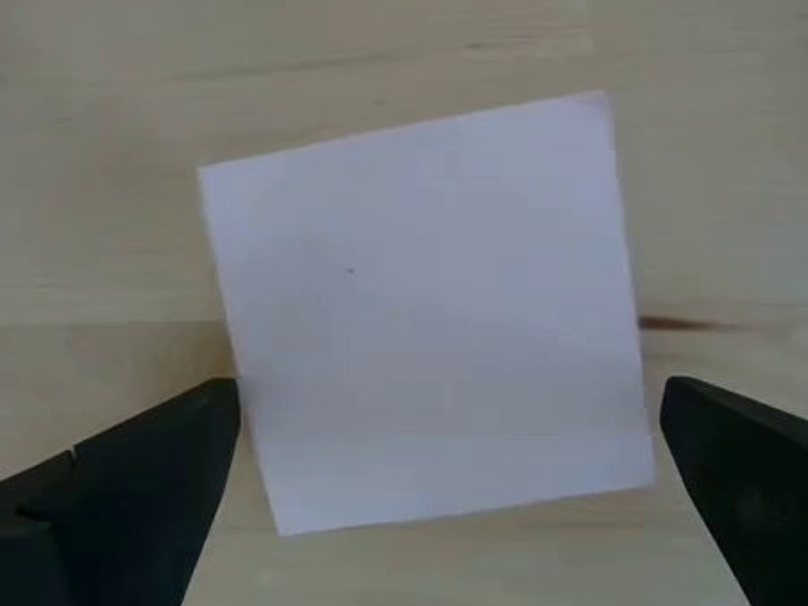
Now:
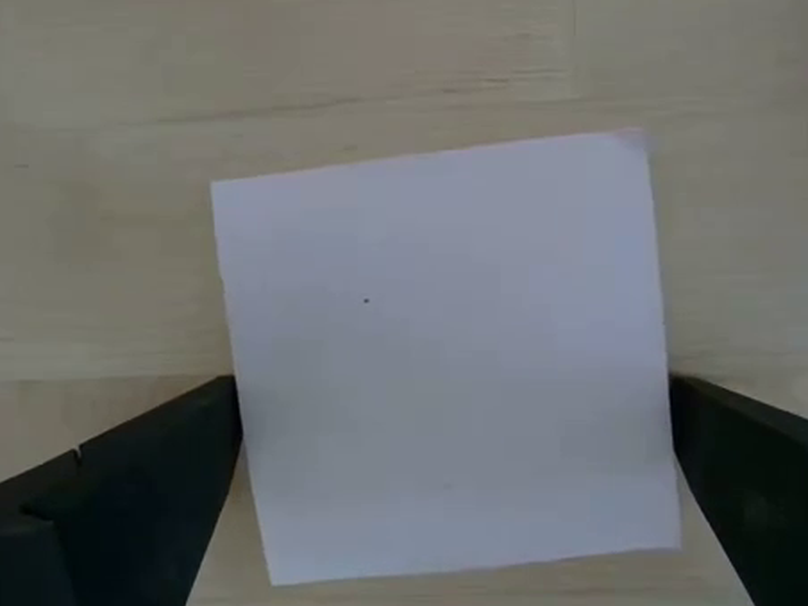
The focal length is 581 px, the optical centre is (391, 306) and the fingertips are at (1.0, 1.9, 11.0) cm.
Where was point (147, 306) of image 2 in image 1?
[175, 262]
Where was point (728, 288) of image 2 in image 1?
[728, 240]
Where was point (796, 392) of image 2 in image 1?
[792, 340]
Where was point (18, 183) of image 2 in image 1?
[56, 138]
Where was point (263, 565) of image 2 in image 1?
[271, 518]
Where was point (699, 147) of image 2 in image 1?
[703, 104]
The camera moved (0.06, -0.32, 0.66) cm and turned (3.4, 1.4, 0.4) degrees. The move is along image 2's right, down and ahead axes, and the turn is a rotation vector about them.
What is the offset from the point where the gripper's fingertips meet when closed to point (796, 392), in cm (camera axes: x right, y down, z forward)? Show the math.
Same point in image 1: (792, 340)
Lens distortion: small
With the camera's turn undone = (792, 340) rotated by (-3.4, -1.4, -0.4) degrees = (774, 371)
Disparity in x = 774 - 796 = -22 px
Pixels from centre = 774 - 391 = 383 px
Depth = (focal length · move right - pixels from centre · move ahead) / disparity = (581 · 0.06 - 383 · 0.66) / (-22) = (34.86 - 252.78) / (-22) = -217.92 / (-22) = 9.9 cm
Right of the camera = (x - centre x) · depth / focal length = (796 - 391) · 9.9 / 581 = 6.9 cm
Down from the camera = (y - centre y) · depth / focal length = (392 - 306) · 9.9 / 581 = 1.5 cm
Offset = (right, down, depth) - fingertips = (6.9, 1.5, 9.9) - (1.0, 1.9, 11.0) = (5.9, -0.4, -1.1) cm
Between the fingers? no
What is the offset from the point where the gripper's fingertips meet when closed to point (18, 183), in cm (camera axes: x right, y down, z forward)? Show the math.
Same point in image 1: (56, 138)
Lens distortion: small
With the camera's turn undone = (56, 138) rotated by (-3.4, -1.4, -0.4) degrees = (41, 175)
Disparity in x = 41 - 18 = 23 px
Pixels from centre = 41 - 391 = -350 px
Depth = (focal length · move right - pixels from centre · move ahead) / disparity = (581 · 0.06 - (-350) · 0.66) / 23 = (34.86 - (-231)) / 23 = 265.86 / 23 = 11.6 cm
Right of the camera = (x - centre x) · depth / focal length = (18 - 391) · 11.6 / 581 = -7.4 cm
Down from the camera = (y - centre y) · depth / focal length = (183 - 306) · 11.6 / 581 = -2.5 cm
Offset = (right, down, depth) - fingertips = (-7.4, -2.5, 11.6) - (1.0, 1.9, 11.0) = (-8.4, -4.4, 0.6) cm
Between the fingers? no
